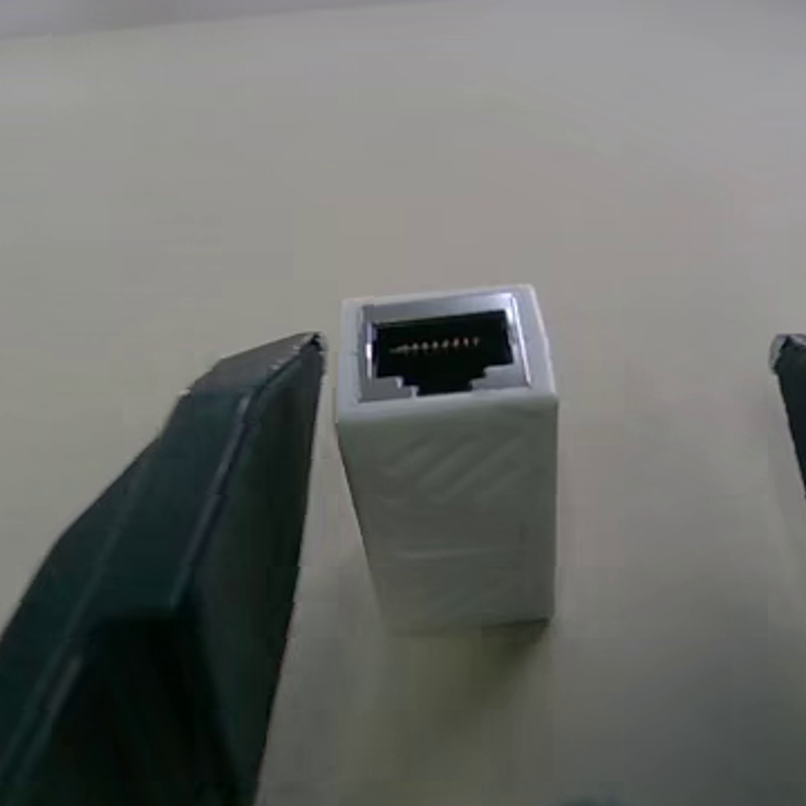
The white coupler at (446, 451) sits 4 inches from the camera.
